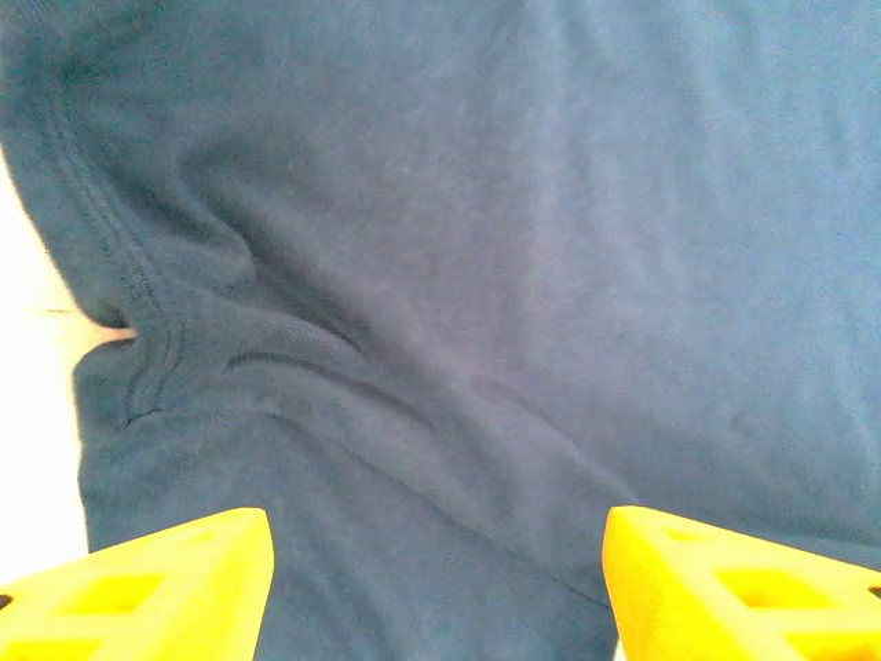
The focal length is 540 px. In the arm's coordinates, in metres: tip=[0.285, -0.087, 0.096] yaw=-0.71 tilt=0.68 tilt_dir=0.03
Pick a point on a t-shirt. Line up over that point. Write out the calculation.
T-shirt: pixel (472, 274)
Going straight down, the gripper lands at: (300, 448)
Error right in the picture ≈ 0.059 m
Error up in the picture ≈ 0.054 m
Picture right, in the arm's axes = (cos(yaw), sin(yaw)) = (cos(-0.71), sin(-0.71)) = (0.758, -0.652)
Picture up, in the arm's axes = (-sin(yaw), cos(yaw)) = (0.652, 0.758)
Move = error right · picture right + error up · picture up = 0.059 · (0.758, -0.652) + 0.054 · (0.652, 0.758) = (0.080, 0.002) m
New position = tip + move = (0.285, -0.087) + (0.080, 0.002) = (0.365, -0.085) m
Length of the move = √(0.080² + 0.002²) = 0.080 m
Already lined up (within 0.02 m)? 0.080 ≥ 0.02, so no
